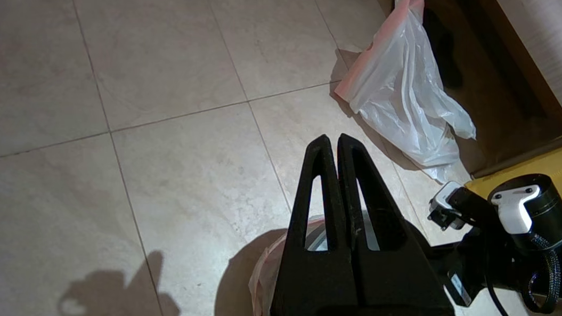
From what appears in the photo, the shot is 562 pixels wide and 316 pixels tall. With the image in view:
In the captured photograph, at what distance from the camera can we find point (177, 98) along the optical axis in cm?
81.6

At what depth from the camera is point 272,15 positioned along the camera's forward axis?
95.8 centimetres

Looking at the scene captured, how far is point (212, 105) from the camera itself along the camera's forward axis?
82.9cm

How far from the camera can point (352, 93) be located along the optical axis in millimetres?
804

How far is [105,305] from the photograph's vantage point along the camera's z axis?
2.124 feet

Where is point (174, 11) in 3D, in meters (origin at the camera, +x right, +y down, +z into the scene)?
(-0.267, -0.369, 0.895)

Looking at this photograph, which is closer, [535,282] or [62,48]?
[535,282]

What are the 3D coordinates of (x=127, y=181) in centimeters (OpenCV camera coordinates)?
(-31.4, 4.9, 73.1)

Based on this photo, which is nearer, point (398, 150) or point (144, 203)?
point (144, 203)

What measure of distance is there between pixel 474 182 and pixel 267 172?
20.47 inches

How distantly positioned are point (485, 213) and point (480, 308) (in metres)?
0.603

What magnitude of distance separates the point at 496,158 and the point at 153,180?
87.4 cm

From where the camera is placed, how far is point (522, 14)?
0.611 meters

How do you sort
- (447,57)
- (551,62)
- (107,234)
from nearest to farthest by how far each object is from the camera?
(551,62) → (107,234) → (447,57)

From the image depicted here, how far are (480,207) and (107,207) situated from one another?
25.98 inches

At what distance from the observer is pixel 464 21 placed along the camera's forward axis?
107.5 cm

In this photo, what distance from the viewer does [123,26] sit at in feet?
2.785

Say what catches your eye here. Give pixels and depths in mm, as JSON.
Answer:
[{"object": "bench", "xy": [554, 43], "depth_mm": 577}]
